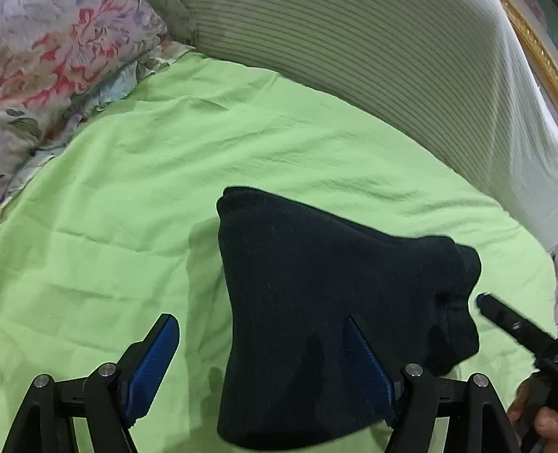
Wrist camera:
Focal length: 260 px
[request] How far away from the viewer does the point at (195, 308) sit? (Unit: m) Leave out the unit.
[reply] 0.169
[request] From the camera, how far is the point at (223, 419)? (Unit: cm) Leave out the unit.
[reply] 10.7
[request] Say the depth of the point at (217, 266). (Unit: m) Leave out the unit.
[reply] 0.192
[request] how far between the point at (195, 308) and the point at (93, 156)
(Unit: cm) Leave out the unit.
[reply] 17.5
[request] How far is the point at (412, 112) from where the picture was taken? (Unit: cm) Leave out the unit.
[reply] 30.5
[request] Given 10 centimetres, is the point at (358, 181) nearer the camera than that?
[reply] Nope.
